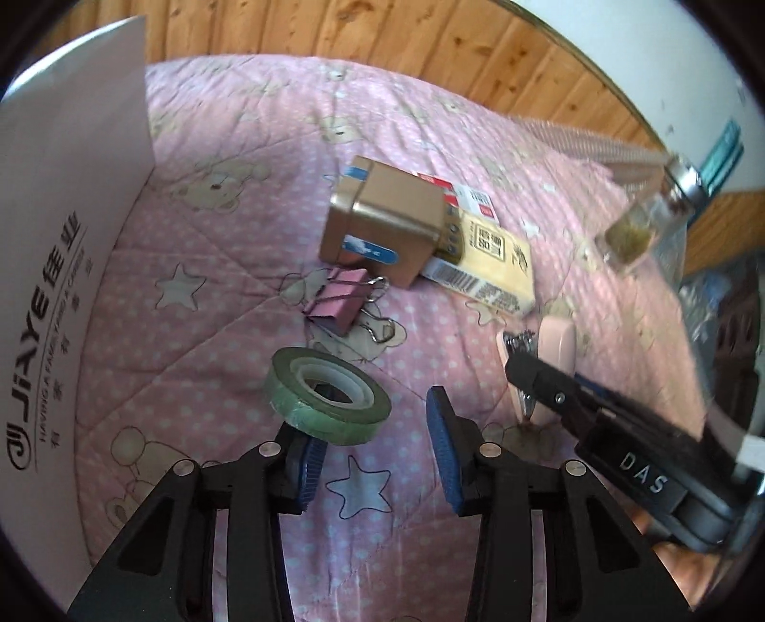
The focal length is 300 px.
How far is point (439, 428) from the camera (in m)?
0.10
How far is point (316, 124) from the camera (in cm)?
22.4
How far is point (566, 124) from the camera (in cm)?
42.2
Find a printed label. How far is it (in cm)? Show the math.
Position in the image: (378, 253)
Edges: (343, 241), (397, 260)
Span in the image = √((397 - 343)² + (260 - 241)²) = 57 px
True span ≈ 2.8 cm
Distance = focal length · true span / span in the image = 300 · 2.8 / 57 = 14.7 cm
